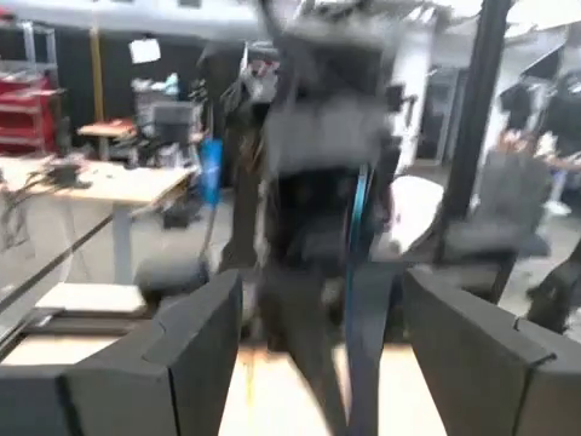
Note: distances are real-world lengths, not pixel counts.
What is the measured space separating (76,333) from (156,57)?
4829 millimetres

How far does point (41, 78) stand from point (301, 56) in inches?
226.56

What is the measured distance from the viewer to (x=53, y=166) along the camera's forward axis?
7.472 ft

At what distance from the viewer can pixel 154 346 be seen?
0.209 ft

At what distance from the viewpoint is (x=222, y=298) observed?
8.5 cm

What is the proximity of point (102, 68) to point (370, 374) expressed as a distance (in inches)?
217.27

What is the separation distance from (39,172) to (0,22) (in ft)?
12.22

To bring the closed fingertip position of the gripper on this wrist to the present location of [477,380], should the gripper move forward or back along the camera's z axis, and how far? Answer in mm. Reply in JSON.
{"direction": "back", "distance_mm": 37}

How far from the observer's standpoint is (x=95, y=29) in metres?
4.70

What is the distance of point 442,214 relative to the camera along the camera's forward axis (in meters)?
0.70

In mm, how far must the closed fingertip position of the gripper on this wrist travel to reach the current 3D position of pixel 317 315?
78

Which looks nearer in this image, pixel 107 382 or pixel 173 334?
pixel 107 382

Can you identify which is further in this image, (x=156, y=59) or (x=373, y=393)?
(x=156, y=59)

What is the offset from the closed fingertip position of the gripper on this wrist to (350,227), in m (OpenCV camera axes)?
(0.020, -0.016, 0.087)

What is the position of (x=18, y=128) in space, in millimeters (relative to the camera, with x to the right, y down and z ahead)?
(-3328, -1090, 4759)

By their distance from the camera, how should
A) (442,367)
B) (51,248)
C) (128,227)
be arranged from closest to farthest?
(442,367), (128,227), (51,248)

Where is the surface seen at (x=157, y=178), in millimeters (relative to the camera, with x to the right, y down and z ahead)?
(-877, -260, 2590)

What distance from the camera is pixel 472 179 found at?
2.213ft

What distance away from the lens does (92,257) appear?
321.6 centimetres

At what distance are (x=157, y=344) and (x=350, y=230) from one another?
144 millimetres

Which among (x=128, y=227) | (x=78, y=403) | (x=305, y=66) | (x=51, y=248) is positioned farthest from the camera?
(x=51, y=248)

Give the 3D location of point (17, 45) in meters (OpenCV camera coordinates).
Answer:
(-3.286, -2.077, 4.681)

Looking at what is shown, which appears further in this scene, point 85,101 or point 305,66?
point 85,101

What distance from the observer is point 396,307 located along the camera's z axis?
0.614 feet

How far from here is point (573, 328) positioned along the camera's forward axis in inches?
31.23

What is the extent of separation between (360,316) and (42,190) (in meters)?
2.38

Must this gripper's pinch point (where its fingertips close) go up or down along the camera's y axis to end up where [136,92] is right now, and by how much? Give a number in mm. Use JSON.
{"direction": "up", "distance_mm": 1550}
